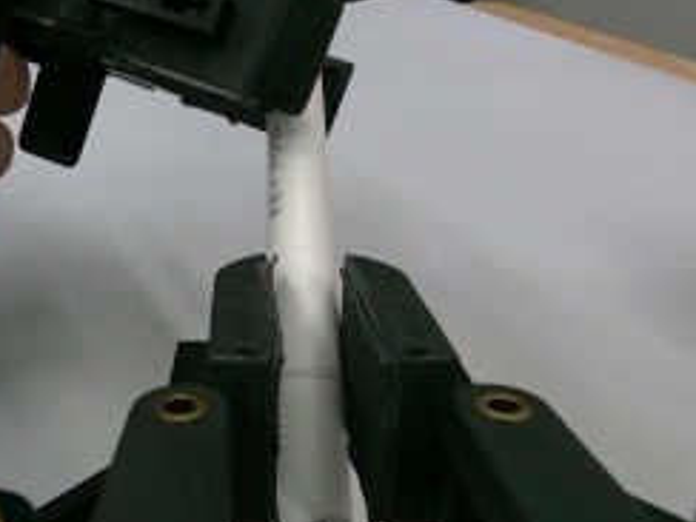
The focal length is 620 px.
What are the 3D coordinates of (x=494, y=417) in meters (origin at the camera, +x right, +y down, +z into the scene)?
(0.015, 0.016, 0.066)

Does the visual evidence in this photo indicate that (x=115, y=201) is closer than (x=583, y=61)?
Yes

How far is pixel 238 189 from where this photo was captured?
0.995 ft

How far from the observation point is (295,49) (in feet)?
0.373

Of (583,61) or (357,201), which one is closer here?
(357,201)

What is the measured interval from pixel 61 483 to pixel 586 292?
0.200 m

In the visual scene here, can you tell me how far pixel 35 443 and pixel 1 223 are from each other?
135 millimetres

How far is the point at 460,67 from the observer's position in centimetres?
44.8

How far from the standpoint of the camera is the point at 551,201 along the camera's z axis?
1.011 feet

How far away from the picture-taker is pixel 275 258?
0.315ft

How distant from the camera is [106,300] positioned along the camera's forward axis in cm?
23.2

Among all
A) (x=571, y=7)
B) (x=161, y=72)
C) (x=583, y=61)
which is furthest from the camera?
(x=571, y=7)

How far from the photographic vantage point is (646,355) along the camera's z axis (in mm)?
229

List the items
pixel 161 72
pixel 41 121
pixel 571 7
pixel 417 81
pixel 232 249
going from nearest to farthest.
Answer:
pixel 161 72, pixel 41 121, pixel 232 249, pixel 417 81, pixel 571 7

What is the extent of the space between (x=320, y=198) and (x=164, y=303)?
14.9 cm

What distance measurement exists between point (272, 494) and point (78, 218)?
0.237 m

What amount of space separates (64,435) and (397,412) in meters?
0.149

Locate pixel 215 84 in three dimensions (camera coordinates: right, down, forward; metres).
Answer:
(-0.024, -0.032, 0.111)

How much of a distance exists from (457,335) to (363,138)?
0.160 m

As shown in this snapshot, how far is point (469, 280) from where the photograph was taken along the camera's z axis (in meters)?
0.256

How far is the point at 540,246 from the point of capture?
0.278 meters

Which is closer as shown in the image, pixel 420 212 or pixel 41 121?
pixel 41 121

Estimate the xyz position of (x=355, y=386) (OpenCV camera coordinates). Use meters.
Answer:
(0.001, 0.016, 0.081)
